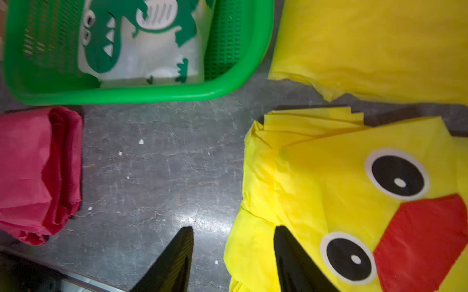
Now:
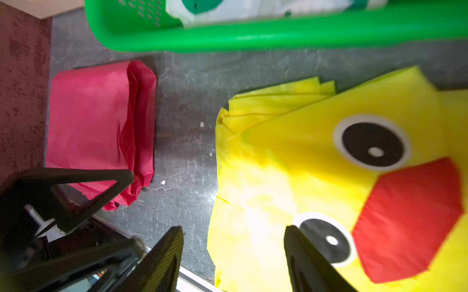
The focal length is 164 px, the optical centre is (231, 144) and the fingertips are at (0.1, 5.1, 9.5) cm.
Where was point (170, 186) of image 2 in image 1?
[96, 211]
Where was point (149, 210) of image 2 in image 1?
[77, 237]
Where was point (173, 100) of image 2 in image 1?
[97, 135]
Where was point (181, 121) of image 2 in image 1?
[104, 152]
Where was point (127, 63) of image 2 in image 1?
[49, 109]
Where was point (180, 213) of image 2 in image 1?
[105, 234]
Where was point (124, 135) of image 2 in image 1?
[47, 170]
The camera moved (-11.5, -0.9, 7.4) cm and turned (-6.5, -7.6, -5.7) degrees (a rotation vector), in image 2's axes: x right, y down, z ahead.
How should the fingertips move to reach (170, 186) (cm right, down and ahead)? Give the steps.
Match in image 1: (96, 211)
Lens distortion: small
With the camera's turn undone = (96, 211) rotated by (6.5, 7.6, 5.7) degrees = (128, 174)
Parallax in x = 128 − 170 = -42 px
Pixels from centre = 128 − 231 = -103 px
Depth = (focal length × move right − pixels from centre × move ahead) ÷ parallax = (164 × (-11.5) − (-103) × 7.4) ÷ (-42) = (-1886 − (-762.2)) ÷ (-42) = -1123.8 ÷ (-42) = 26.8 cm
Right of the camera ≈ -10.0 cm
Down from the camera ≈ 6.4 cm
From the fingertips = (right, down, depth) − fingertips = (-10.0, 6.4, 26.8) − (0.1, 5.1, 9.5) = (-10.1, 1.3, 17.3) cm
Between the fingers? no
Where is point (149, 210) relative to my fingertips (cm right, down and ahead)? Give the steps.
Match in image 1: (77, 237)
Lens distortion: small
With the camera's turn undone = (77, 237) rotated by (6.5, 7.6, 5.7) degrees = (113, 194)
Parallax in x = 113 − 149 = -36 px
Pixels from centre = 113 − 231 = -118 px
Depth = (focal length × move right − pixels from centre × move ahead) ÷ parallax = (164 × (-11.5) − (-118) × 7.4) ÷ (-36) = (-1886 − (-873.2)) ÷ (-36) = -1012.8 ÷ (-36) = 28.1 cm
Right of the camera ≈ -14.0 cm
Down from the camera ≈ 10.5 cm
From the fingertips = (right, down, depth) − fingertips = (-14.0, 10.5, 28.1) − (0.1, 5.1, 9.5) = (-14.1, 5.4, 18.6) cm
Between the fingers? no
